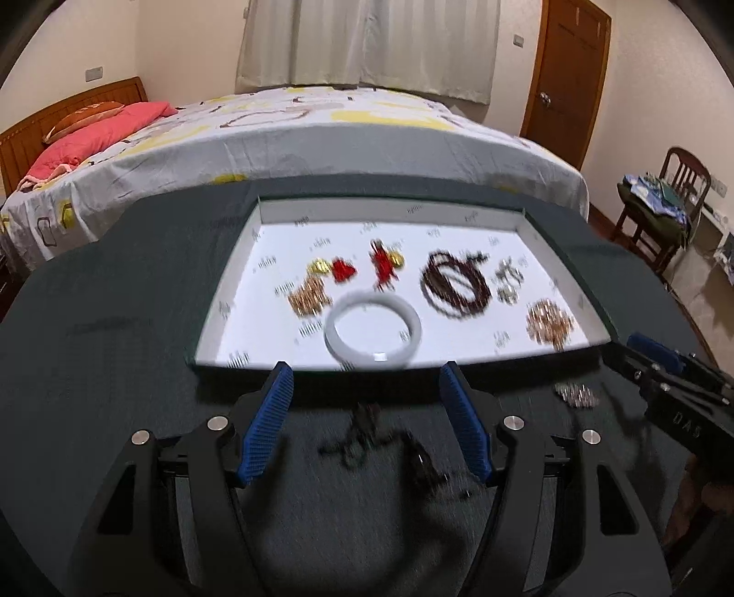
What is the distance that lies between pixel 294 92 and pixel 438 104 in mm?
836

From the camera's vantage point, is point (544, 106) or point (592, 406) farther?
point (544, 106)

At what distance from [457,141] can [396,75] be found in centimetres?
140.0

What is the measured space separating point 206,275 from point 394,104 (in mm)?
878

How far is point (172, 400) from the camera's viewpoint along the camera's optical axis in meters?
0.151

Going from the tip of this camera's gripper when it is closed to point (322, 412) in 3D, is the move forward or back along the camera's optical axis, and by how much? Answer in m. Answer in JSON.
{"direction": "forward", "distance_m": 0.030}

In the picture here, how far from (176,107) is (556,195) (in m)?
2.157

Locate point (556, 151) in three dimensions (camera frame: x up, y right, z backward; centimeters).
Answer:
(124.4, 162.7, -178.8)

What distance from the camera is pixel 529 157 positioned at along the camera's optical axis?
1.602ft

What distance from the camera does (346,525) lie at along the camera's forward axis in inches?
4.45

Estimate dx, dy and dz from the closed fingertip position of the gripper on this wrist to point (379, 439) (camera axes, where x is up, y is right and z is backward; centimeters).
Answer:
(-4.8, 0.7, -1.9)

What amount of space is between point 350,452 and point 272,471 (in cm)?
4.7

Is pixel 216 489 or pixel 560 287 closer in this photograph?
pixel 216 489

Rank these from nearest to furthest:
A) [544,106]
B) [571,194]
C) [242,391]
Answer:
[242,391], [571,194], [544,106]

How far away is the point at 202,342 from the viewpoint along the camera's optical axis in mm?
160

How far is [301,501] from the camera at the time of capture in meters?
0.121

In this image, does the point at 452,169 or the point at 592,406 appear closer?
the point at 592,406

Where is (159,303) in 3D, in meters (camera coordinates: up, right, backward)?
(-0.007, -0.191, -0.209)

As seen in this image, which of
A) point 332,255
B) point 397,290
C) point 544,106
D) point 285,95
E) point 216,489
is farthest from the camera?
point 544,106

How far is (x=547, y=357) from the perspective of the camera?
0.529 feet

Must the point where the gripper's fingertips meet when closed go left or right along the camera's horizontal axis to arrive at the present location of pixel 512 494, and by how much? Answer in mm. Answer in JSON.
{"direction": "right", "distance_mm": 33}

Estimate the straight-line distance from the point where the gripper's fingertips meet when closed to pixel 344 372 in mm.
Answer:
19

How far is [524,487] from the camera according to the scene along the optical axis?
0.047 metres

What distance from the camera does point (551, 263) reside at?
10.67 inches

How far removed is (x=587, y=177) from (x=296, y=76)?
259.2 centimetres

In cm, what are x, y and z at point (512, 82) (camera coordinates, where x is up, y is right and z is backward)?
(156.2, 106.5, -142.1)

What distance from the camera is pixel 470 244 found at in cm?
30.1
